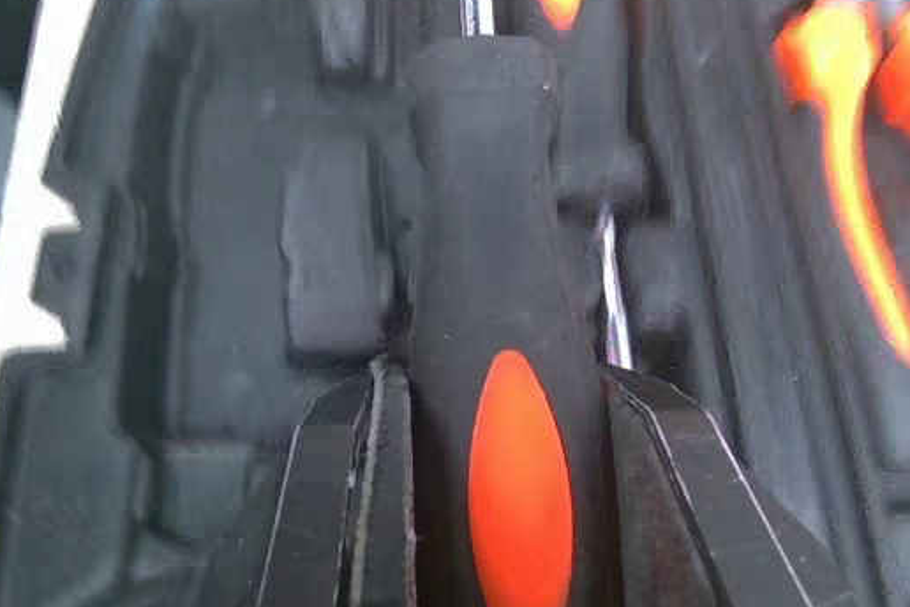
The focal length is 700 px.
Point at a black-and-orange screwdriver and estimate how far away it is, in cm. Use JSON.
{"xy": [515, 542], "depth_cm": 7.5}
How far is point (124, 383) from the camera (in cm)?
14.5
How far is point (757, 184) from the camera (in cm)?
14.5
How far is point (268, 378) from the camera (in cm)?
15.1
